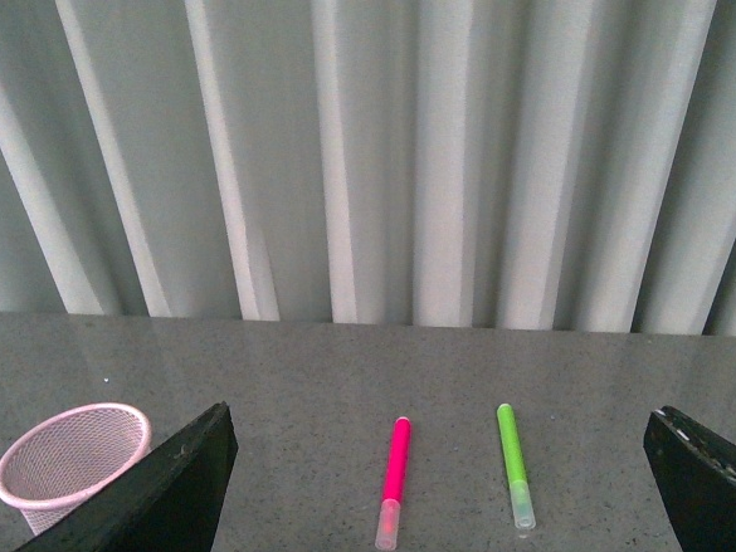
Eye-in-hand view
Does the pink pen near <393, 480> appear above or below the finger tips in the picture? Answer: Below
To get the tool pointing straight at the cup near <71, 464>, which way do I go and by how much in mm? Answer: Left by 238 millimetres and down by 206 millimetres
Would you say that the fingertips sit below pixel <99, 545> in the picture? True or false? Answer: False
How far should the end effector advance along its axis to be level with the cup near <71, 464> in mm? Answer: 175 millimetres
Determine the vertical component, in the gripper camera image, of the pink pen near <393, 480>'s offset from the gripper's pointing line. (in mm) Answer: Down by 261 millimetres
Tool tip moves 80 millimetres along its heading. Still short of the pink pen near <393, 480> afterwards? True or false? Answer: True
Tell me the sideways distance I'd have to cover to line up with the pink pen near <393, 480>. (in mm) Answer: Left by 7 millimetres
